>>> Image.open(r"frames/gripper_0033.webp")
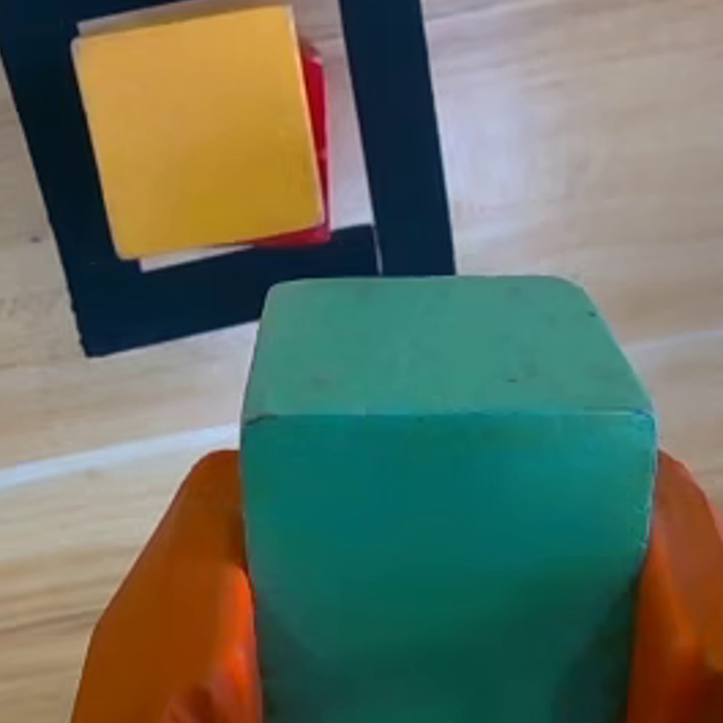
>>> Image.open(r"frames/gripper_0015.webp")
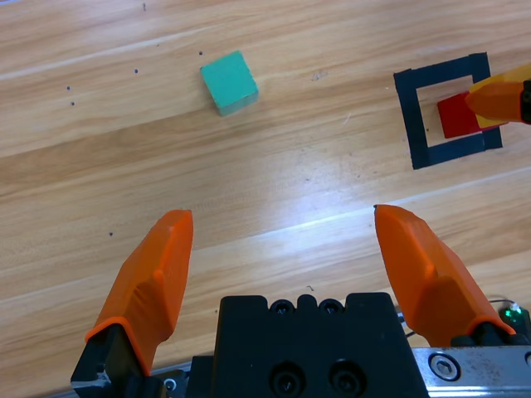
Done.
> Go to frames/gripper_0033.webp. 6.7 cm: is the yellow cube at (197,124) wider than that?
No
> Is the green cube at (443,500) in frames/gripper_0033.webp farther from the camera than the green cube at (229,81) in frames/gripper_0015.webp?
No
